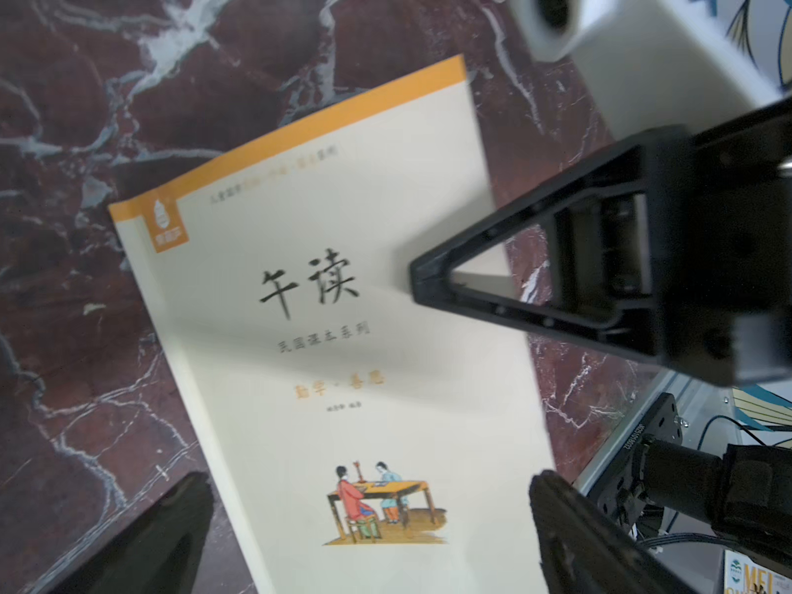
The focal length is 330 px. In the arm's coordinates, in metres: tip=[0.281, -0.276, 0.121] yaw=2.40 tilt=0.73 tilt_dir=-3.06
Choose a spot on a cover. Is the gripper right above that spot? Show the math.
Cover: pixel (332, 360)
Going straight down, the gripper lands at: (294, 419)
Offset right in the image ≈ 0.010 m
Offset up in the image ≈ 0.027 m
Image right, in the arm's axes = (cos(yaw), sin(yaw)) = (cos(2.40), sin(2.40)) = (-0.737, 0.675)
Image up, in the arm's axes = (-sin(yaw), cos(yaw)) = (-0.675, -0.737)
Move = offset right * image right + offset up * image up = 0.010 * (-0.737, 0.675) + 0.027 * (-0.675, -0.737) = (-0.026, -0.013) m
Target = tip + move = (0.281, -0.276) + (-0.026, -0.013) = (0.255, -0.289) m
Length of the move = sqrt((-0.026)^2 + (-0.013)^2) = 0.029 m
Lined up (within 0.02 m)? 0.029 >= 0.02, so no
